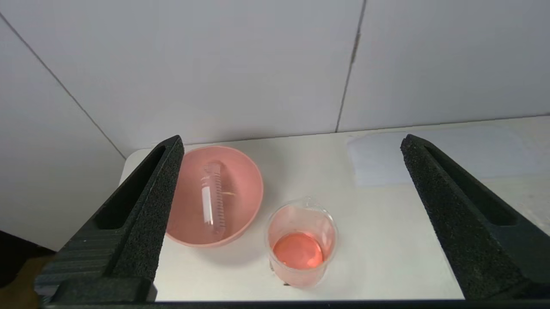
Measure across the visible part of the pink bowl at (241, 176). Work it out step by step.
Real size ~ 14.6 cm
Opposite edges: (206, 247), (229, 147)
Apparent size = sqrt((229 - 206)**2 + (247 - 147)**2) = 103 px
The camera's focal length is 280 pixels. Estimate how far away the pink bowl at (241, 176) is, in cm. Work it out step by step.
Distance from the camera = focal length * real size / apparent size = 280 * 14.6 / 103 = 39.7 cm
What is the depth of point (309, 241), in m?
0.402
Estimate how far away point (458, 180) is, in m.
0.090
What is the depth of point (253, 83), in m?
0.406
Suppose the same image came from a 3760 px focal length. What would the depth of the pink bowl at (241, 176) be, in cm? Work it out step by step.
Distance from the camera = focal length * real size / apparent size = 3760 * 14.6 / 103 = 533.0 cm
